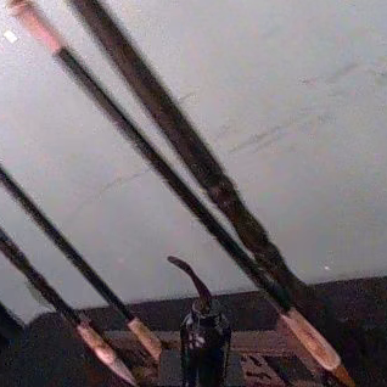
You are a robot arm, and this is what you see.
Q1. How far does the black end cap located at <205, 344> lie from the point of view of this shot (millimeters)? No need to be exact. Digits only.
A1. 126

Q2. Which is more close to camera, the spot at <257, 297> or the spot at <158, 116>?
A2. spot at <158, 116>

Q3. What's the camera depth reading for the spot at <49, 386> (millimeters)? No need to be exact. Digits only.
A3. 653

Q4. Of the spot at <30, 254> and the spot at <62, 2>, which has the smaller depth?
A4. spot at <62, 2>

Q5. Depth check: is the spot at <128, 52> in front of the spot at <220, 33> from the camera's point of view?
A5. Yes

